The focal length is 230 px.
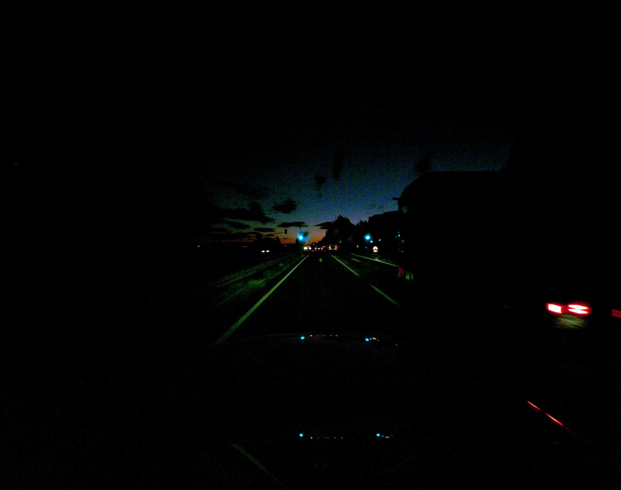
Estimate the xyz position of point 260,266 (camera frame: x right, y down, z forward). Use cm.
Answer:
(-250, 102, 1057)

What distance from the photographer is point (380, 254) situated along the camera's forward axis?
3108cm

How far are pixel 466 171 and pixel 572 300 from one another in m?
4.28

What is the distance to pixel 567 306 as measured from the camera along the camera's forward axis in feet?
8.78

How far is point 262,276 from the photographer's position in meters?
9.76

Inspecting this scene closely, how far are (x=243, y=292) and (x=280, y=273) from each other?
566 cm

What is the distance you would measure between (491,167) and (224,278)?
25.0 feet

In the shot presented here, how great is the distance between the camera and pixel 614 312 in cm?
234

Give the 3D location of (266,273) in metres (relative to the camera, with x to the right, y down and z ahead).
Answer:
(-2.13, 1.31, 10.14)

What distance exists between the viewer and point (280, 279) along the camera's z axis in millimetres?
10274

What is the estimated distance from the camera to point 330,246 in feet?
210

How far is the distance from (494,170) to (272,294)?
22.7 feet

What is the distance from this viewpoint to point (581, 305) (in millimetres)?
2508

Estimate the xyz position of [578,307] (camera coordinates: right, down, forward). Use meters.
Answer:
(2.91, 0.70, 2.57)

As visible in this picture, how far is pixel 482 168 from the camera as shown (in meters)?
5.99

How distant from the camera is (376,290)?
7631mm
